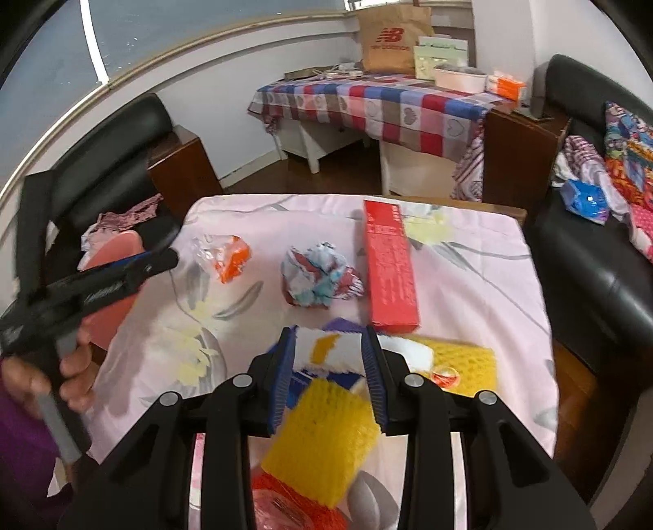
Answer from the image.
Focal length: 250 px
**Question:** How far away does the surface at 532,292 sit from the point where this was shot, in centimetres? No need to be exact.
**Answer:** about 19 cm

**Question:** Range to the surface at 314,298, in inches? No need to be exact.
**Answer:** about 8 in

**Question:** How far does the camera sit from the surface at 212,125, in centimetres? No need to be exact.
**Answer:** about 118 cm

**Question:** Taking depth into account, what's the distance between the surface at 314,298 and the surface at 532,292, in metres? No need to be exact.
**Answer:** about 0.22 m

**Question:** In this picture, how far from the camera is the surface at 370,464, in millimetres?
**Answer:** about 139 mm

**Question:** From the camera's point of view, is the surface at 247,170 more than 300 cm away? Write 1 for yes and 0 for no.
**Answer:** 0

